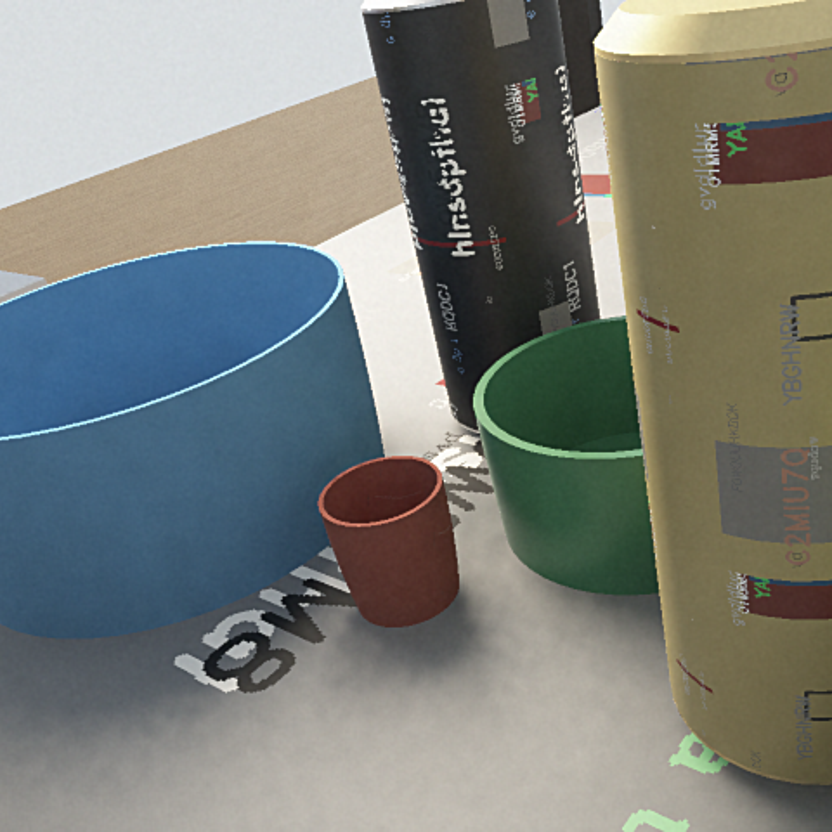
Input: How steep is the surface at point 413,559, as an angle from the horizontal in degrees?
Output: 88
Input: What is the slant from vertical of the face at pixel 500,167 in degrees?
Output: 0
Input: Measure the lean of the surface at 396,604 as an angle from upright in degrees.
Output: 6
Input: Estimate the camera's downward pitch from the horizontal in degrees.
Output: 27
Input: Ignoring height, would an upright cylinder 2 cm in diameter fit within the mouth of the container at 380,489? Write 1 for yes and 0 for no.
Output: 1
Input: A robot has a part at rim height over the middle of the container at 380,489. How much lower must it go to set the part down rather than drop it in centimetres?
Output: 3
